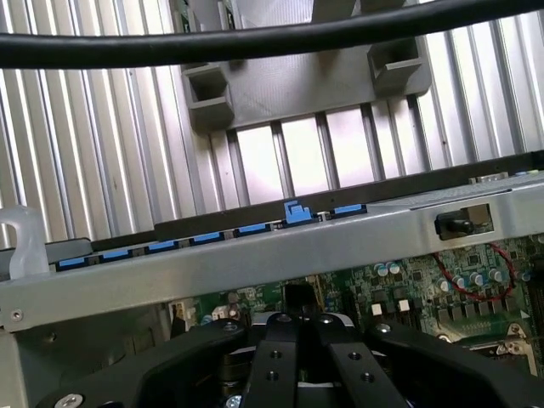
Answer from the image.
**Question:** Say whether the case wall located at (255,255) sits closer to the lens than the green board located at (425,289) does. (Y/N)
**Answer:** Y

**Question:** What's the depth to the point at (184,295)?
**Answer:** 119mm

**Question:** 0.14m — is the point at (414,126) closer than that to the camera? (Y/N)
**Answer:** N

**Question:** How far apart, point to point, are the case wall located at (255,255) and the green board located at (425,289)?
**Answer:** 199mm

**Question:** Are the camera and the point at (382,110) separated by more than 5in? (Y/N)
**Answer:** Y

